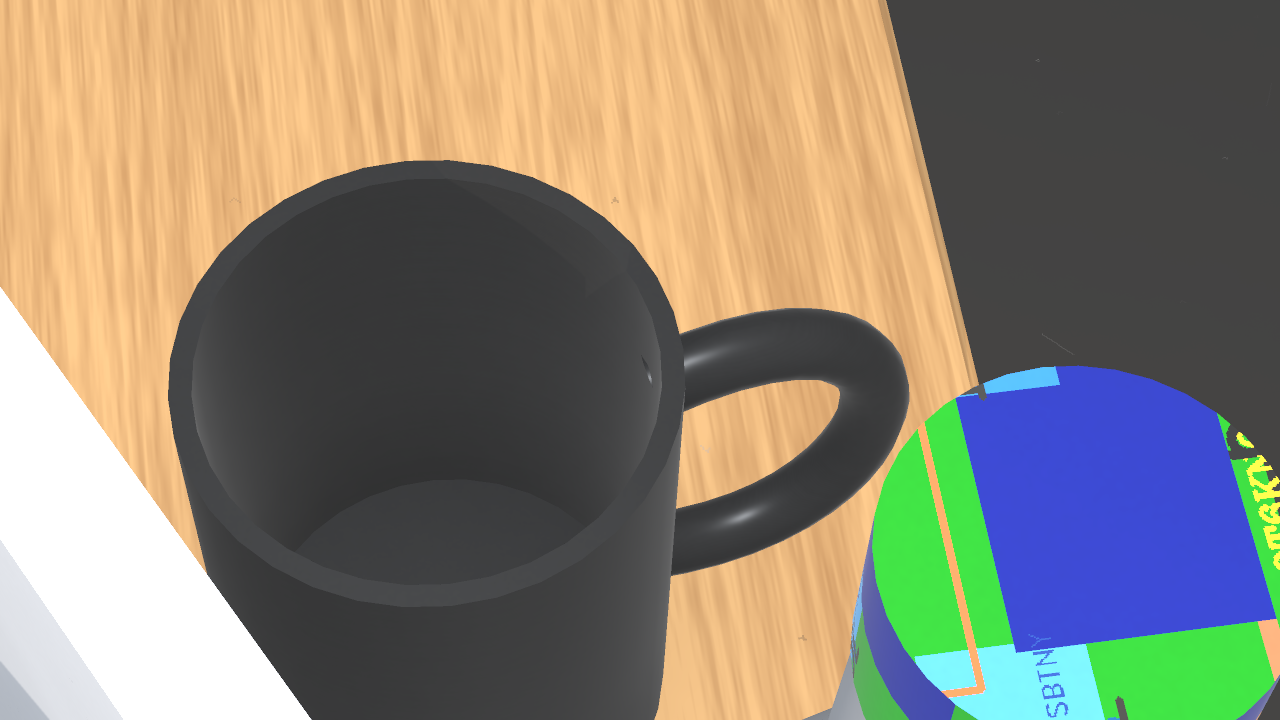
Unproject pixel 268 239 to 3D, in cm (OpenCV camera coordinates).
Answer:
(-4.9, -1.6, 37.4)

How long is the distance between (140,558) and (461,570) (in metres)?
0.19

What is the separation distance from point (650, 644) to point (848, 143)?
12.4cm

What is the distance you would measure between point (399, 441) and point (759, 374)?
0.262ft

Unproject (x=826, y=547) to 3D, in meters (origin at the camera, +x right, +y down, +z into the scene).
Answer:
(0.030, 0.030, 0.453)

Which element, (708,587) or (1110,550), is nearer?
(1110,550)

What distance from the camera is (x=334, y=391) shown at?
41.8 centimetres

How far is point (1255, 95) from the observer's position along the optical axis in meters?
1.34

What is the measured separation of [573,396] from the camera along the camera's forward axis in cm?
41.6

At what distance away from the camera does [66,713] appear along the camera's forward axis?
29.6cm

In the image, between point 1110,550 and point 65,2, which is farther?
point 65,2

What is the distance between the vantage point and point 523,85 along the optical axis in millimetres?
497

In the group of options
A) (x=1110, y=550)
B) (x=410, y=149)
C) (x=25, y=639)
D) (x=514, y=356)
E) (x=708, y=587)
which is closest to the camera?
(x=1110, y=550)

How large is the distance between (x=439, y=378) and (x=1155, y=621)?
0.793 feet

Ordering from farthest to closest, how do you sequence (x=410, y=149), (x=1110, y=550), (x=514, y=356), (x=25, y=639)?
1. (x=410, y=149)
2. (x=514, y=356)
3. (x=25, y=639)
4. (x=1110, y=550)

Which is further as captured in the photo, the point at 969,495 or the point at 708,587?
the point at 708,587

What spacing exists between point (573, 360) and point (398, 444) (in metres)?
0.04

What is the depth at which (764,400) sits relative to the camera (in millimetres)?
466

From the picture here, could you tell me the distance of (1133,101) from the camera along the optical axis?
1.34 m

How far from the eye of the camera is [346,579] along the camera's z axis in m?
0.35

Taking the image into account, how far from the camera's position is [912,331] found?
47.3 cm

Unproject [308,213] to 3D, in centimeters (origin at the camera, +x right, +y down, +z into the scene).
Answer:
(-4.4, -1.9, 37.7)

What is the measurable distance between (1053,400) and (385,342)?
0.731 feet
